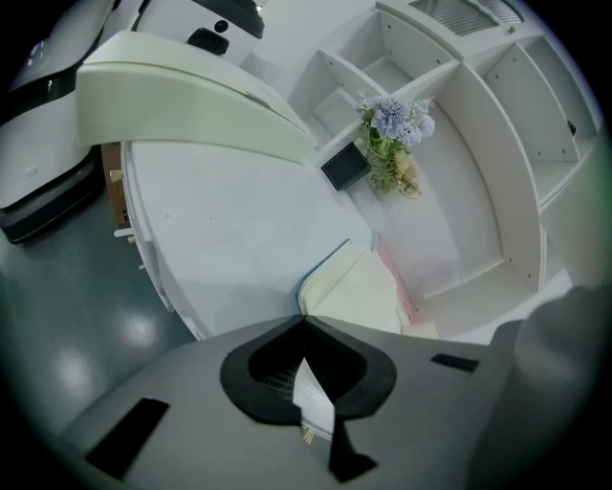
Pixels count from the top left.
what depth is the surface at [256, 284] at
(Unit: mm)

~100 millimetres

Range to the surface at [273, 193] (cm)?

~16.5 centimetres

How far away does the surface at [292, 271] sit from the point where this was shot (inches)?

~5.2 inches

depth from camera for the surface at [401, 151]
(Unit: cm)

~34.5 centimetres

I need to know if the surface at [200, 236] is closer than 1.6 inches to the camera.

no

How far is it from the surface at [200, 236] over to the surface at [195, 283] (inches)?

~1.2 inches

